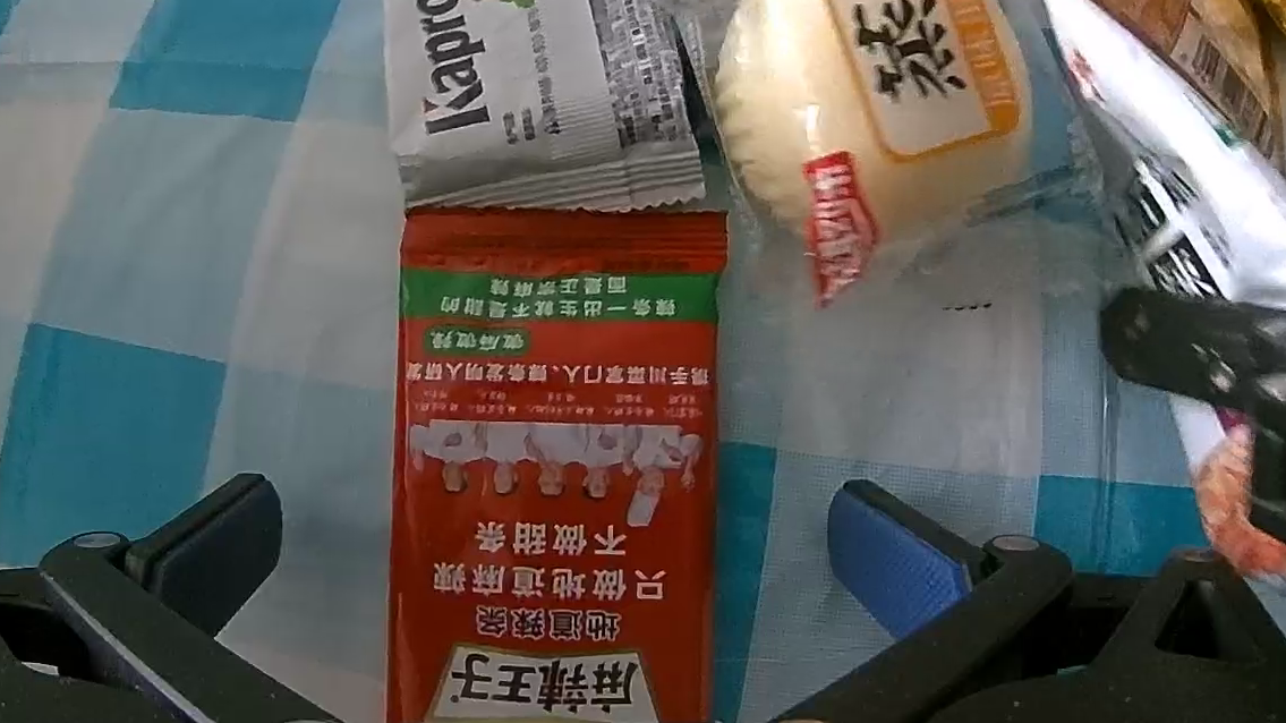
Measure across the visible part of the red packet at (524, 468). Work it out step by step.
True size ≈ 5.7 cm
Endpoints: (394, 464), (713, 475)
Apparent size = √((713 - 394)² + (475 - 464)²) = 319 px
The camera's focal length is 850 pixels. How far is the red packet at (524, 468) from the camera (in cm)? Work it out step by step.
Depth = focal length × true size / apparent size = 850 × 5.7 / 319 = 15.2 cm
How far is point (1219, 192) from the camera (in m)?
0.11
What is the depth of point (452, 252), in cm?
16.1
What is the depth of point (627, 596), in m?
0.14
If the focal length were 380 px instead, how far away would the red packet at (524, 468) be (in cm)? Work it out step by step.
Depth = focal length × true size / apparent size = 380 × 5.7 / 319 = 6.8 cm
